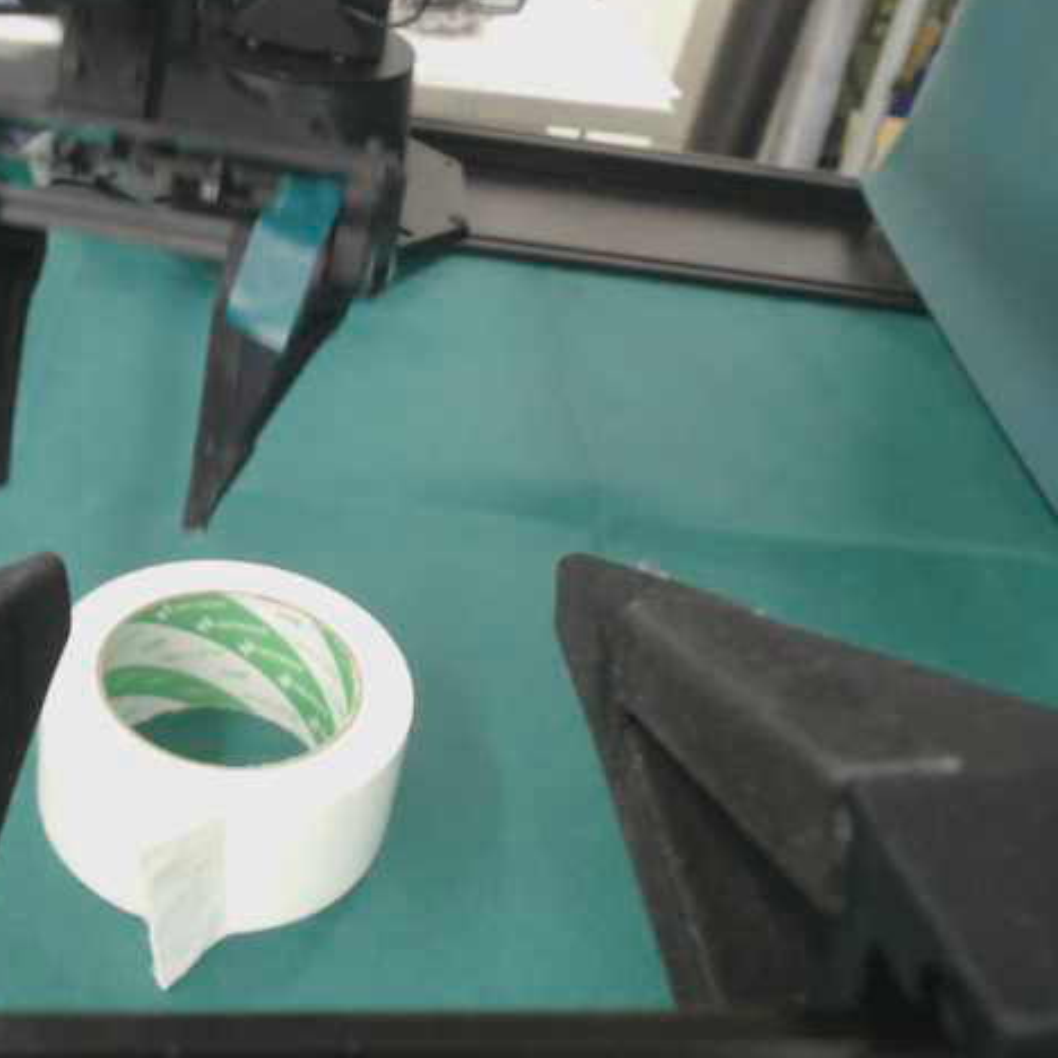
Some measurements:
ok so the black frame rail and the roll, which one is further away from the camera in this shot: the black frame rail
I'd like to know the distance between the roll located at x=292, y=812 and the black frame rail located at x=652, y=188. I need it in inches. 25.9 inches
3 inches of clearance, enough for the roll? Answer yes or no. no
